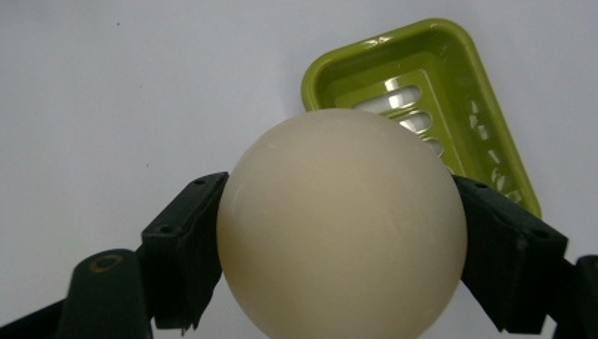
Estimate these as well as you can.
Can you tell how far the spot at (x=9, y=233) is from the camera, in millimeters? approx. 208 mm
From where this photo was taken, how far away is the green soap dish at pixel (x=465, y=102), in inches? approx. 6.9 in
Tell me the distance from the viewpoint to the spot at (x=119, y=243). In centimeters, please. approx. 20.2 cm
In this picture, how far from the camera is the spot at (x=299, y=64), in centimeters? approx. 20.3 cm
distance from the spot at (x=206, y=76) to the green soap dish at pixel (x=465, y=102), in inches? approx. 6.1 in
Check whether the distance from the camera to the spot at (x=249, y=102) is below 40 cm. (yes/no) yes
